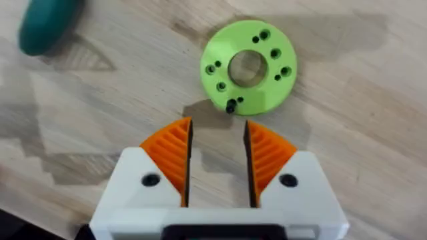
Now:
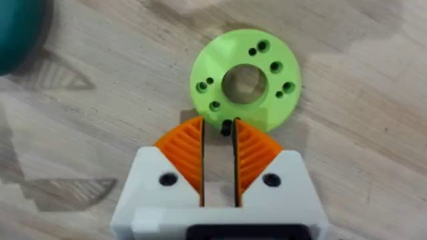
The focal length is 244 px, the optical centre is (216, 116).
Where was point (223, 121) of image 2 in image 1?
[228, 100]
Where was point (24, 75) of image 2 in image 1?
[54, 57]
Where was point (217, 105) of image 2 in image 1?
[223, 86]
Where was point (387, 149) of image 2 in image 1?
[373, 132]
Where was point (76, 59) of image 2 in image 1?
[101, 43]
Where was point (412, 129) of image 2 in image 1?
[395, 115]
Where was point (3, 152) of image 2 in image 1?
[28, 127]
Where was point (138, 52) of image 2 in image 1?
[156, 38]
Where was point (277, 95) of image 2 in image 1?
[276, 78]
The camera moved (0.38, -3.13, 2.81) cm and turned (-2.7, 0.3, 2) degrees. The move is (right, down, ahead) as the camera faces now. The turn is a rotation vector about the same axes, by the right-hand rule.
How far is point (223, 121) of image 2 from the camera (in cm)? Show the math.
Same point in image 1: (228, 100)
Lens distortion: small
Corrected for the turn = (228, 100) rotated by (2.7, -0.3, -2) degrees = (226, 88)
Shift in y = 88 − 121 = -33 px
Pixels from centre = 88 − 116 = -28 px
Depth = (focal length × move down − pixels from centre × move ahead) / shift = (244 × (-3.13) − (-28) × 2.81) / (-33) = (-763.72 − (-78.68)) / (-33) = -685.04 / (-33) = 20.8 cm
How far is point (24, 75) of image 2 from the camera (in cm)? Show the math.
Same point in image 1: (54, 57)
Lens distortion: small
Corrected for the turn = (54, 57) rotated by (2.7, -0.3, -2) degrees = (48, 50)
Shift in y = 50 − 75 = -25 px
Pixels from centre = 50 − 116 = -66 px
Depth = (focal length × move down − pixels from centre × move ahead) / shift = (244 × (-3.13) − (-66) × 2.81) / (-25) = (-763.72 − (-185.46)) / (-25) = -578.26 / (-25) = 23.1 cm
